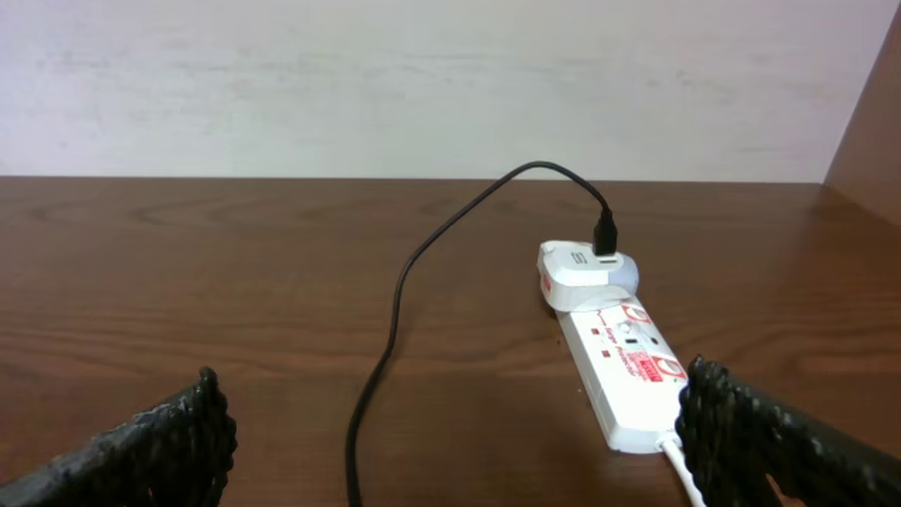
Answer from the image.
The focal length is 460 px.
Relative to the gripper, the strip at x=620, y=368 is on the right.
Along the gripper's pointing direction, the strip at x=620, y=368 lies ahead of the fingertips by 0.170 metres.
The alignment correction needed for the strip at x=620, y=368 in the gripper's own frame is 0.113 metres right and 0.123 metres down.
